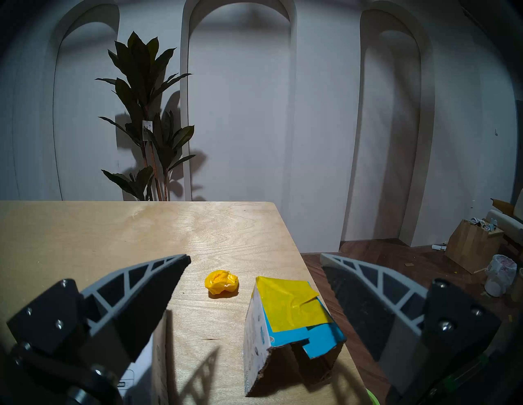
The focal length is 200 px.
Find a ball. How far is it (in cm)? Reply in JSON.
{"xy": [222, 283], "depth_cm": 20.2}
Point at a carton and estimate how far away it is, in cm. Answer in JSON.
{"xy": [142, 365], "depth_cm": 9.2}
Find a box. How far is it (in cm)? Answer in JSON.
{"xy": [289, 311], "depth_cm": 11.8}
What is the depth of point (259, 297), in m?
0.129
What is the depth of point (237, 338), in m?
0.162
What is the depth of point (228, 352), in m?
0.149
